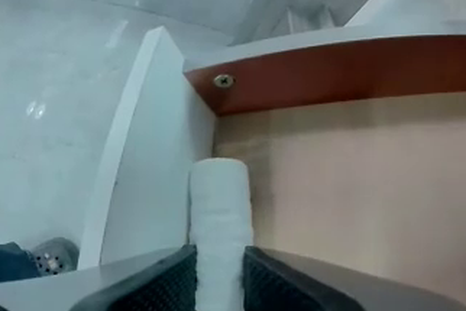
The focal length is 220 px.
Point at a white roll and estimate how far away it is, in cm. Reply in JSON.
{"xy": [220, 197], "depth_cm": 11.3}
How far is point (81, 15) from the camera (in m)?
0.716
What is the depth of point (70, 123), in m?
0.560
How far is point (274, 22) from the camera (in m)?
0.748
